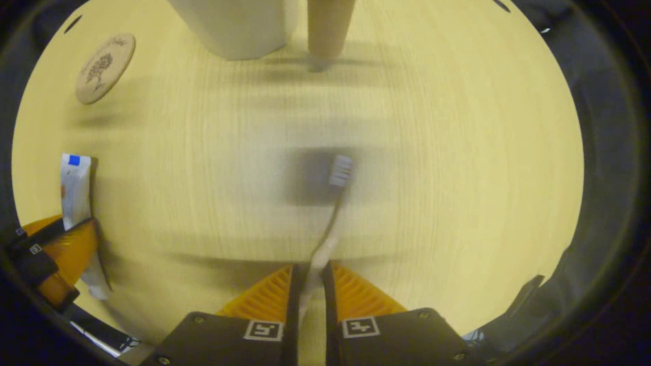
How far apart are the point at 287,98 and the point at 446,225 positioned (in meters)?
0.17

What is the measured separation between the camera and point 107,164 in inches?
5.15

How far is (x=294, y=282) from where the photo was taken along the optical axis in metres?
0.12

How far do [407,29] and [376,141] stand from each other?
13.3cm

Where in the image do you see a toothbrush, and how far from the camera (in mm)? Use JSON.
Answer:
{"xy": [340, 172], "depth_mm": 152}

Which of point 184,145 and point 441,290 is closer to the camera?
point 184,145

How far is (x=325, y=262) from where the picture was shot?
0.14 m

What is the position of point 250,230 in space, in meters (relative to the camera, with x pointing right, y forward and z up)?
(-0.051, 0.147, -0.037)

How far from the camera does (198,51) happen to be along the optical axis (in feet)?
0.44

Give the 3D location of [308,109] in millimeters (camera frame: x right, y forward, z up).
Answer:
(-11, 150, 58)

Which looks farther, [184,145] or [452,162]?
[452,162]

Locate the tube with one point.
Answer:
(75, 189)

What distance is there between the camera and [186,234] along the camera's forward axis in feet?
0.47

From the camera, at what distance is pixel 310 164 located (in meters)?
0.15

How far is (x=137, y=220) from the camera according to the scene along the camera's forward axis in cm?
13.6

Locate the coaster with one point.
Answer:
(104, 67)

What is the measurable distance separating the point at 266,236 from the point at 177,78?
0.16 metres

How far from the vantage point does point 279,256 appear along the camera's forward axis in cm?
14.9

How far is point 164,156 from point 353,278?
162mm
